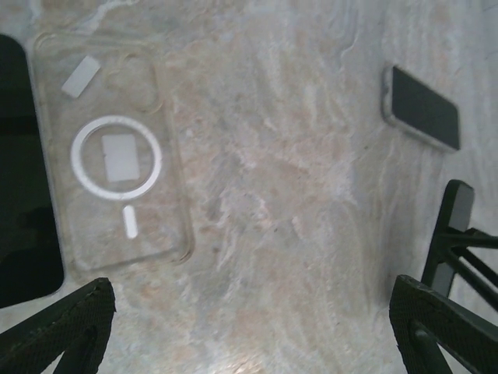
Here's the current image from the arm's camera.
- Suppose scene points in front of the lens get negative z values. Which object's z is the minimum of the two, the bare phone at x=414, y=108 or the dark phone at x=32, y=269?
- The bare phone.
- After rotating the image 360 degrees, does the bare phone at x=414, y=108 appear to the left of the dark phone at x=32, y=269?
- No.
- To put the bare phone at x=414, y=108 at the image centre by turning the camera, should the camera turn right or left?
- Right.
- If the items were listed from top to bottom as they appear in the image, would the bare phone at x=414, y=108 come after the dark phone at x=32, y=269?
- No.
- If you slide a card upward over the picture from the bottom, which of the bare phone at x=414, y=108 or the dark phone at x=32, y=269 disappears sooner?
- The dark phone.
